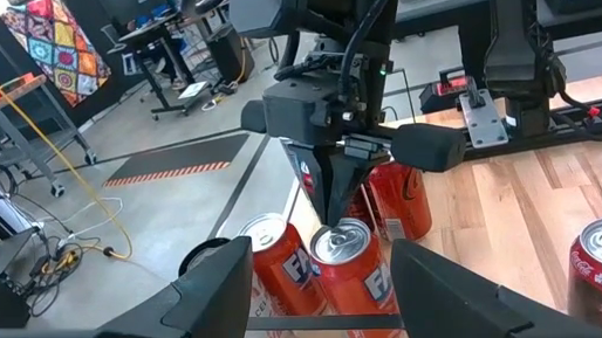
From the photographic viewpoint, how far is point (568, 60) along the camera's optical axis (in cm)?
244.0

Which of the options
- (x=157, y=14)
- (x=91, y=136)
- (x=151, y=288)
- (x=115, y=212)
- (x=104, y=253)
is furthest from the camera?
(x=91, y=136)

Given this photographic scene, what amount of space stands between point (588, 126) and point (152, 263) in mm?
2155

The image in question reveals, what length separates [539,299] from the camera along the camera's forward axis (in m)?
0.393

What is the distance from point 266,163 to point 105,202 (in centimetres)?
148.6

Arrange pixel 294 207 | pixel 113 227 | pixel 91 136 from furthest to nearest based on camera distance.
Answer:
pixel 91 136 > pixel 113 227 > pixel 294 207

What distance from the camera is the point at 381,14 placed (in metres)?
0.277

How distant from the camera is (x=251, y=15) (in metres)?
0.240

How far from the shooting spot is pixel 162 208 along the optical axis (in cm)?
268.9

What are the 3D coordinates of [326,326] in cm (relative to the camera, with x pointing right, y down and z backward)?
(1.7, 10.5, -24.6)

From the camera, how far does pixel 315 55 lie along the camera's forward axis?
0.957ft

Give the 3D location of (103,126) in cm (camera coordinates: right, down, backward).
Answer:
(-271.7, -57.8, -513.9)

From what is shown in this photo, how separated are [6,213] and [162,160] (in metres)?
1.242

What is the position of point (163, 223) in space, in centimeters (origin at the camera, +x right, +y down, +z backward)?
(-92.4, 37.0, -249.7)

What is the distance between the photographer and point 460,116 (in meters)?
0.714

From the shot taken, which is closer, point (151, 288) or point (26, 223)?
point (151, 288)

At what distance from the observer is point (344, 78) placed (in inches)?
9.86

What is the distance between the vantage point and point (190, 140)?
354.7cm

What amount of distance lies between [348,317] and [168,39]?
14.413 feet

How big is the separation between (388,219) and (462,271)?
35.9cm

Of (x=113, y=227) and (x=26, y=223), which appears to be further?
(x=26, y=223)

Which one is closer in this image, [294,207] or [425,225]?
[425,225]

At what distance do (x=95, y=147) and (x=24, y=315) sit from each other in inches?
106.45
